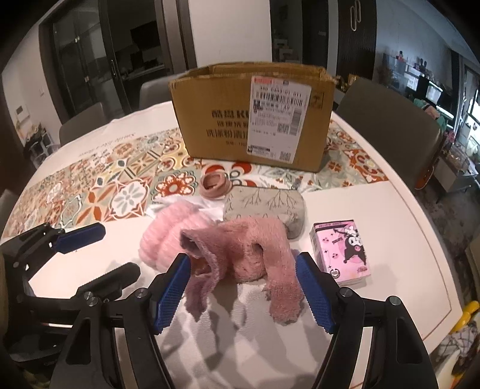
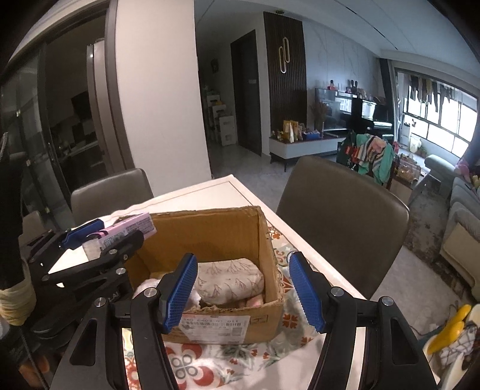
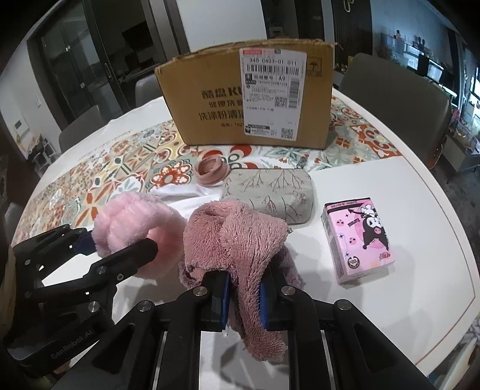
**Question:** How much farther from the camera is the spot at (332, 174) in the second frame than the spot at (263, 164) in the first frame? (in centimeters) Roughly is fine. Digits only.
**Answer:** 11

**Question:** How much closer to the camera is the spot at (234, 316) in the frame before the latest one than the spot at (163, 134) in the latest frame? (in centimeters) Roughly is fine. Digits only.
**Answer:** 22

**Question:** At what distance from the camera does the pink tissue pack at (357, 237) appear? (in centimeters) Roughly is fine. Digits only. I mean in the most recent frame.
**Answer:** 13

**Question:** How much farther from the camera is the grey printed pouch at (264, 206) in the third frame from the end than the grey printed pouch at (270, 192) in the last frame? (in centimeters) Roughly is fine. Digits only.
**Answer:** 4

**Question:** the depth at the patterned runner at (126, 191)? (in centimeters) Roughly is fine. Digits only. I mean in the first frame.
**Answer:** 29

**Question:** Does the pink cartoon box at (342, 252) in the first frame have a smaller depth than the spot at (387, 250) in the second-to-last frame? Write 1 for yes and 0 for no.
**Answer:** 1

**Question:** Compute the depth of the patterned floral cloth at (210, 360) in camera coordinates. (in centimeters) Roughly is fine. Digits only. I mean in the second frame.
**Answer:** 20

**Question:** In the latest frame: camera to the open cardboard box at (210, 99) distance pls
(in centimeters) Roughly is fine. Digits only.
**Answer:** 21

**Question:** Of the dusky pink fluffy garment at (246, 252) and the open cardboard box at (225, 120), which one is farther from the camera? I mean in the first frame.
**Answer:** open cardboard box

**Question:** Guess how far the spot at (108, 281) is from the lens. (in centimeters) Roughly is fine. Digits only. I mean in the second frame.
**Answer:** 8

